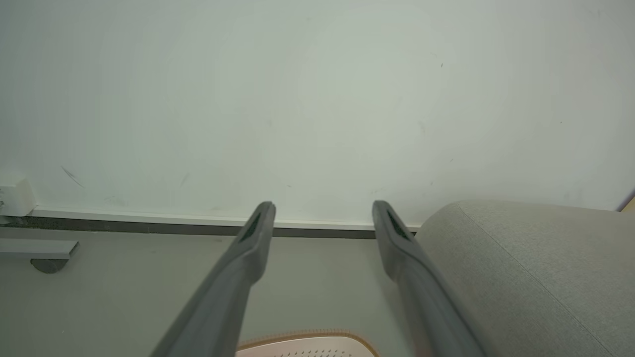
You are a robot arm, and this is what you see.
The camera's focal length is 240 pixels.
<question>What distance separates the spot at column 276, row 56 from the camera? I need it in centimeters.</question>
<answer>approx. 54.2 cm</answer>
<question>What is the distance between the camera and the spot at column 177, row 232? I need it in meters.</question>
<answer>approx. 0.729 m</answer>
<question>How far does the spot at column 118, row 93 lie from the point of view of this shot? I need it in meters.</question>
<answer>approx. 0.519 m</answer>
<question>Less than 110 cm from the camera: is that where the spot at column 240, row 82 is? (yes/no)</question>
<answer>yes</answer>
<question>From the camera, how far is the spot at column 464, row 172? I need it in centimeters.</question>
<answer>approx. 83.3 cm</answer>
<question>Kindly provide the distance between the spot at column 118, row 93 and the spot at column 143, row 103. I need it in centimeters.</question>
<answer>approx. 5.2 cm</answer>
